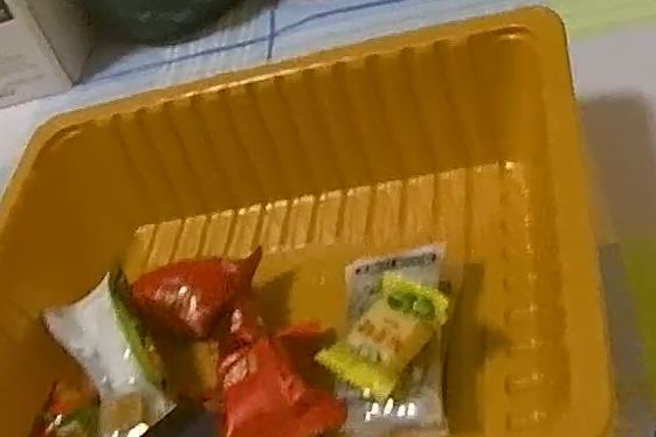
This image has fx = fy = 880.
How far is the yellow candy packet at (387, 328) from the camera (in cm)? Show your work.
Physical size: about 4.6 cm
Edges: (347, 383), (421, 283)
Size in the image = sqrt((421 - 347)^2 + (383 - 283)^2) = 124 px
Depth = focal length * physical size / size in the image = 880 * 4.6 / 124 = 32.6 cm
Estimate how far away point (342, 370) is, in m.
0.310
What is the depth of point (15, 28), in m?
0.518
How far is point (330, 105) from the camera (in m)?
0.397
